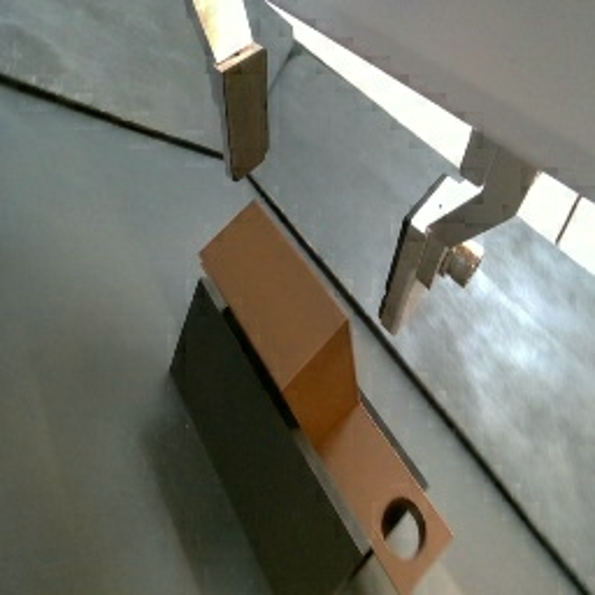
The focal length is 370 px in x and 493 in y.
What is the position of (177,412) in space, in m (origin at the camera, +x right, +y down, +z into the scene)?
(-0.059, 0.044, 0.189)

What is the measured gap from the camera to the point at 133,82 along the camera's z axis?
0.399 metres

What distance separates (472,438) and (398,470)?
0.624 feet

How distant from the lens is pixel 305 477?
14.1cm

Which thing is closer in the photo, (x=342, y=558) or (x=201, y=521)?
(x=342, y=558)

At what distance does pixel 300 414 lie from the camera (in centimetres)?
14.3

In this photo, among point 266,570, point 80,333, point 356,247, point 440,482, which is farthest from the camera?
point 356,247

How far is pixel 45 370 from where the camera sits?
0.543 ft

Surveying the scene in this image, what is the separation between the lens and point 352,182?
18.19 inches

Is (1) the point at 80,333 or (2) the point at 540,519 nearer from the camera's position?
(1) the point at 80,333

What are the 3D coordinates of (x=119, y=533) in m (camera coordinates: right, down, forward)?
(-0.065, 0.067, 0.138)

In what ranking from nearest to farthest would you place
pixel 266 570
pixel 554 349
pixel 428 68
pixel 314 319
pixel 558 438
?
pixel 428 68
pixel 314 319
pixel 266 570
pixel 558 438
pixel 554 349

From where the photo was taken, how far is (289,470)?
0.147m

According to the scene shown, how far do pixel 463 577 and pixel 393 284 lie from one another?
0.590 ft

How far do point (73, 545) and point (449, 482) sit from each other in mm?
252

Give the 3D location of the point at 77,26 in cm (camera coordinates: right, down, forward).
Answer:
(-21.0, -20.2, 35.5)

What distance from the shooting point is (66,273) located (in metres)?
0.212

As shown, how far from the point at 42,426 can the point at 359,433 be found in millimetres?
139

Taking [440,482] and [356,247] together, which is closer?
[440,482]

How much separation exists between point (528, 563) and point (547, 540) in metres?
0.036

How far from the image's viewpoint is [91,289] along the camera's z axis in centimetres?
21.4

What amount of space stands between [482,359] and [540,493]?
94 millimetres

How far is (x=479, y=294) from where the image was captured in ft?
1.223
